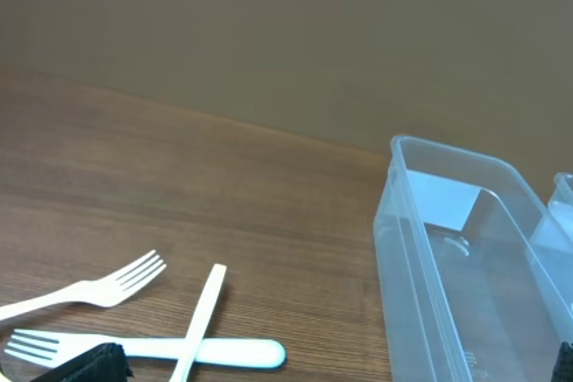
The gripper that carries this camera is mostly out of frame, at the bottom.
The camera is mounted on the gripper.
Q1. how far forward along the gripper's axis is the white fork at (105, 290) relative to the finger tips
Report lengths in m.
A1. 0.175

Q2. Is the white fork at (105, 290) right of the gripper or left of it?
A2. left

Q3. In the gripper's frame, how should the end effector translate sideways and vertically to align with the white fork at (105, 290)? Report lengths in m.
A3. 0.162 left, then 0.112 down

